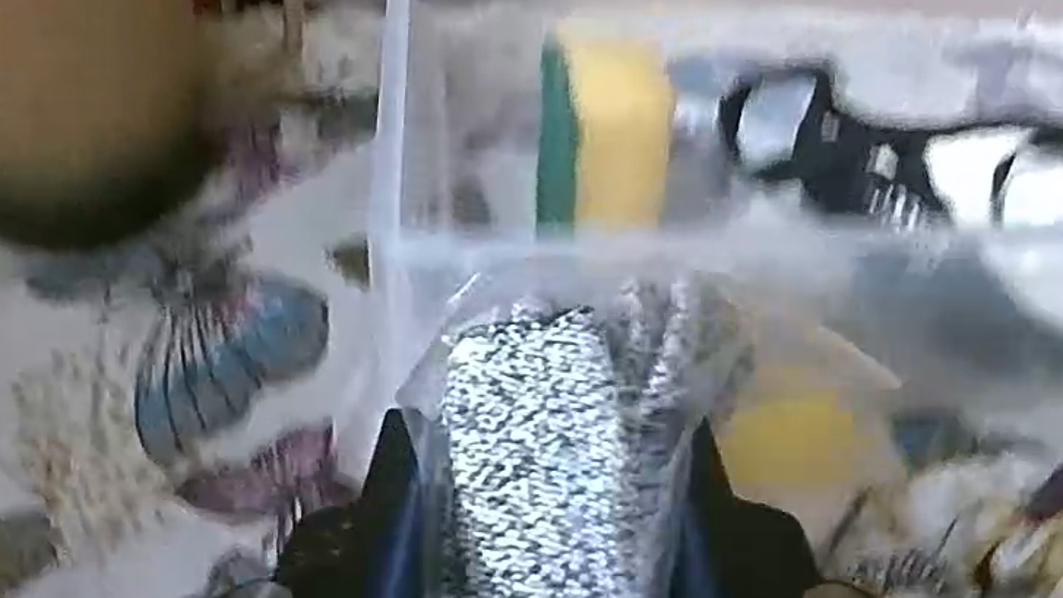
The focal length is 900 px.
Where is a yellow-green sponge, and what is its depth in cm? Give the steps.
Position in the image: (608, 130)
Endpoints: (541, 128), (669, 133)
Span in pixels = sqrt((669 - 541)^2 + (133 - 128)^2) = 128 px
Actual span: about 3.1 cm
Depth = focal length * actual span / span in pixels = 900 * 3.1 / 128 = 21.8 cm
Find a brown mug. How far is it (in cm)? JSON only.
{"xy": [53, 57], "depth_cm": 20.3}
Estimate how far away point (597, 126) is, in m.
0.212
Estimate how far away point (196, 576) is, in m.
0.171
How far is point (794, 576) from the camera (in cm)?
8.1
